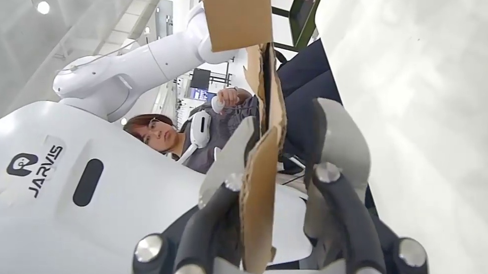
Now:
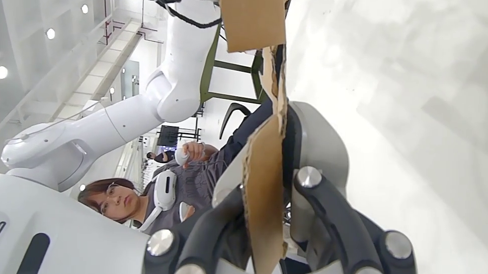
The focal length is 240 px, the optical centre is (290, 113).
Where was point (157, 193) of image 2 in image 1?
[193, 131]
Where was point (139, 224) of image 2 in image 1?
[177, 157]
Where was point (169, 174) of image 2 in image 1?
[204, 115]
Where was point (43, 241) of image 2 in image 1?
[97, 166]
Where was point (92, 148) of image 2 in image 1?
[137, 83]
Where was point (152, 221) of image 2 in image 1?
[189, 156]
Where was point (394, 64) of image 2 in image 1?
[475, 13]
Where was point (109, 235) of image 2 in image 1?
[156, 166]
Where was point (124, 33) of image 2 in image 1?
out of view
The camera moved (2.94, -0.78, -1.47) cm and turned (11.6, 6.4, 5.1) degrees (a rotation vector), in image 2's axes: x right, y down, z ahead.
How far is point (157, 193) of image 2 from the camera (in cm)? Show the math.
Match in image 1: (193, 131)
Lens distortion: small
Without the rotation = (193, 131) rotated by (-11.6, -6.4, -5.1) degrees = (160, 195)
Disparity in x = 160 - 157 = 3 px, too small to triangulate
Estimated depth ≈ 89.3 cm
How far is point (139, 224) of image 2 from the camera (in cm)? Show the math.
Match in image 1: (177, 157)
Lens distortion: too large to triangulate
Estimated depth ≈ 92.5 cm
